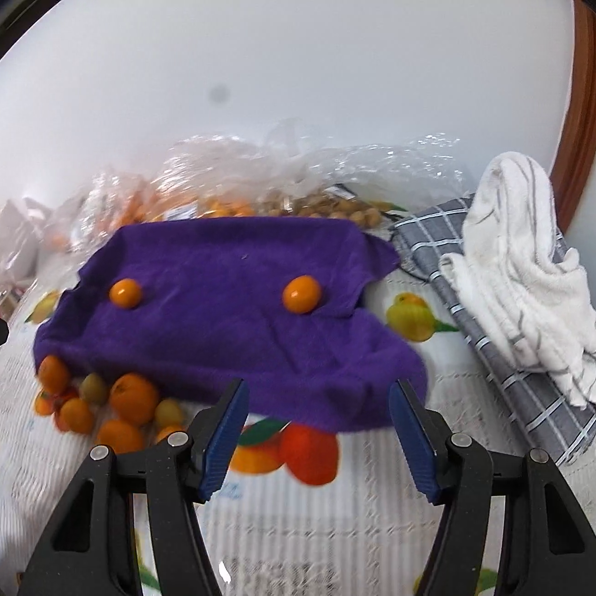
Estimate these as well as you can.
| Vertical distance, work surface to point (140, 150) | 0.118 meters |
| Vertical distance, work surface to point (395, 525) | 0.000 meters |
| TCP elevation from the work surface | 0.083 meters |
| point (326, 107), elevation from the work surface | 0.151 meters |
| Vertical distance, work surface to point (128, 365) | 0.037 meters |
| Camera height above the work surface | 0.204 meters |
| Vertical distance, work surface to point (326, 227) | 0.033 meters |
